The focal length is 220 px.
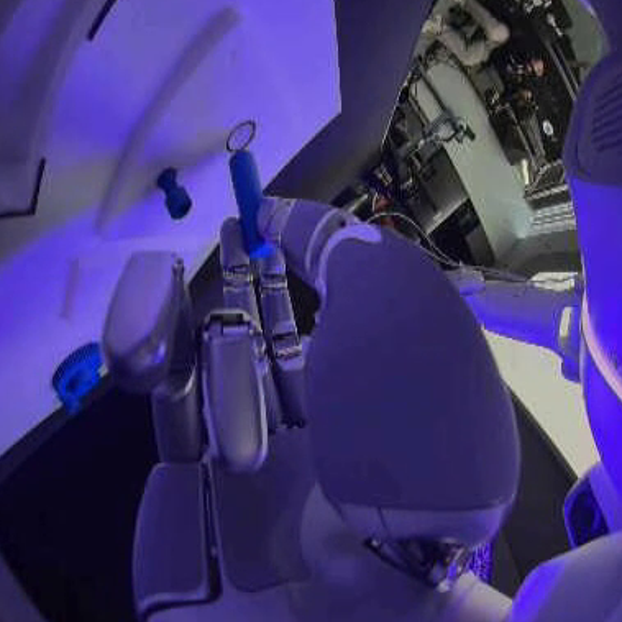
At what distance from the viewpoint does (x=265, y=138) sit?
0.148m

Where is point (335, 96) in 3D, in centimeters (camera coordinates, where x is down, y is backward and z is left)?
(-15.9, -16.5, -2.1)

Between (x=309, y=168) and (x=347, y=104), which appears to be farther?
(x=309, y=168)

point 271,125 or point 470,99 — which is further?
point 470,99

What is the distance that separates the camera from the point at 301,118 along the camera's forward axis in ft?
0.530

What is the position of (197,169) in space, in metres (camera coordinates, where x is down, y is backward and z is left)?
(-0.070, -0.118, 0.072)

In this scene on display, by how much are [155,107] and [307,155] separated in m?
0.205

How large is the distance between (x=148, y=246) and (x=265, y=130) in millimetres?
111

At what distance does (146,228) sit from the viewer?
0.121 metres

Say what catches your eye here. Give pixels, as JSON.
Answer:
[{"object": "slim blue peg", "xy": [246, 197]}]

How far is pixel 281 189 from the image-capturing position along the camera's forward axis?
27.5 cm

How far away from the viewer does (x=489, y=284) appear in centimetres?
37.9

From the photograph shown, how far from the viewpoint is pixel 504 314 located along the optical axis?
33.8cm

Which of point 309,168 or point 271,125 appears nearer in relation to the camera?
point 271,125

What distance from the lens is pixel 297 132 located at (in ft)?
0.583

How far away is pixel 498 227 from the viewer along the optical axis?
217.8 centimetres

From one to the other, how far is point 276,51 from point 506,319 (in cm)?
49.5

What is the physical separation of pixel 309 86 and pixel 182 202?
114mm
